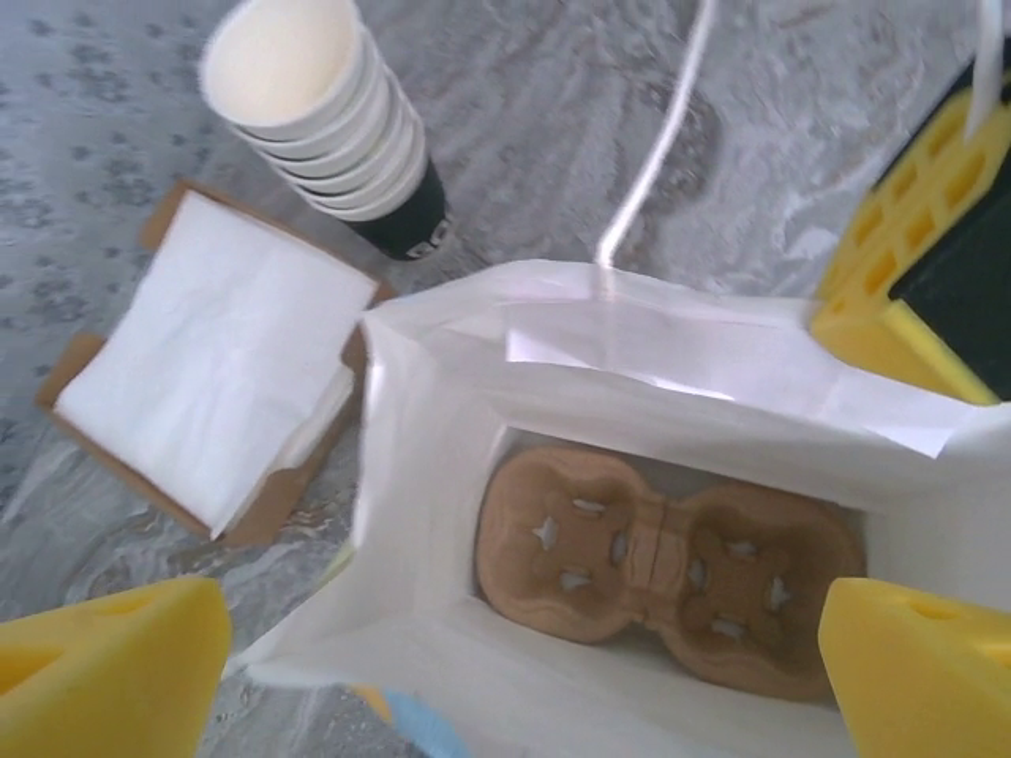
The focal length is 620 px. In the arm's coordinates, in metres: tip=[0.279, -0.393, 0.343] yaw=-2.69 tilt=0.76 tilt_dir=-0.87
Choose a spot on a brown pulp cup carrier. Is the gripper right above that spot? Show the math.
Brown pulp cup carrier: at (724, 569)
Going straight down, the gripper lands at: (635, 573)
Gap right in the picture ≈ 0.052 m
Gap up in the picture ≈ 0.002 m
Picture right, in the arm's axes = (cos(yaw), sin(yaw)) = (cos(-2.69), sin(-2.69)) = (-0.900, -0.436)
Picture up, in the arm's axes = (-sin(yaw), cos(yaw)) = (0.436, -0.900)
Move = gap right × picture right + gap up × picture up = 0.052 × (-0.900, -0.436) + 0.002 × (0.436, -0.900) = (-0.046, -0.024) m
New position = tip + move = (0.279, -0.393) + (-0.046, -0.024) = (0.233, -0.417) m
Distance to move = √((-0.046)² + (-0.024)²) = 0.052 m
Lined up (within 0.02 m)? 0.052 ≥ 0.02, so no
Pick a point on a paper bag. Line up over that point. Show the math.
Paper bag: at (672, 375)
Going straight down, the gripper lands at: (635, 573)
Gap right in the picture ≈ 0.027 m
Gap up in the picture ≈ 0.059 m
Picture right, in the arm's axes = (cos(yaw), sin(yaw)) = (cos(-2.69), sin(-2.69)) = (-0.900, -0.436)
Picture up, in the arm's axes = (-sin(yaw), cos(yaw)) = (0.436, -0.900)
Move = gap right × picture right + gap up × picture up = 0.027 × (-0.900, -0.436) + 0.059 × (0.436, -0.900) = (0.001, -0.065) m
New position = tip + move = (0.279, -0.393) + (0.001, -0.065) = (0.280, -0.458) m
Distance to move = √(0.001² + (-0.065)²) = 0.065 m
Lined up before moving (within 0.02 m)? 0.065 ≥ 0.02, so no
